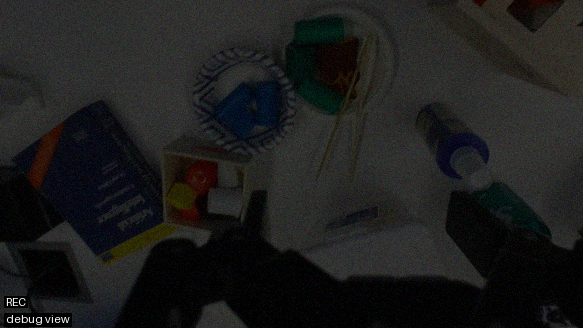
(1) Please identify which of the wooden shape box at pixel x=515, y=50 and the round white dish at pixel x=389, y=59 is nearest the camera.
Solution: the wooden shape box
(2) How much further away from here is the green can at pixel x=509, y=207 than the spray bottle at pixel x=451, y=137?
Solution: 66 millimeters
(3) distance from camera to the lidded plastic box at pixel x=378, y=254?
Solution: 433 millimeters
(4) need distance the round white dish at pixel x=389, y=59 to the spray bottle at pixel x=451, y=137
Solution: 155 millimeters
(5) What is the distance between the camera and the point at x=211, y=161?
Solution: 524 millimeters
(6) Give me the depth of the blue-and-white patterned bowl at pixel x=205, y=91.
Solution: 483 millimeters
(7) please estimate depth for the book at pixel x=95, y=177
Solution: 554 millimeters
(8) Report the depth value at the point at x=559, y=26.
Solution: 306 millimeters
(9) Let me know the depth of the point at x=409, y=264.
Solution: 431 millimeters
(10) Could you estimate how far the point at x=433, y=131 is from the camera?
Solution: 394 millimeters
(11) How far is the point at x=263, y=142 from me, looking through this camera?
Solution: 498 millimeters
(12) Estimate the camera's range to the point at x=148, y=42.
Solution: 498 millimeters
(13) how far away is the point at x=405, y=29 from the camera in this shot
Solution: 444 millimeters
